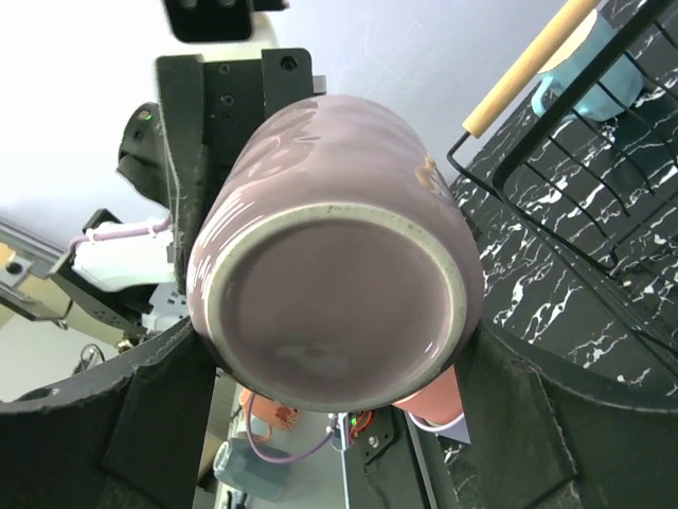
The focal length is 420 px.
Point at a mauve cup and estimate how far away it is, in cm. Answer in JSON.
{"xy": [335, 270], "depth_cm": 10.8}
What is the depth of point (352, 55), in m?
0.676
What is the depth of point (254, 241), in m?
0.101
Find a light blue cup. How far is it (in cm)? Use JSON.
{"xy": [622, 79], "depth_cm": 45.4}
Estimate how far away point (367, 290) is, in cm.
11.0
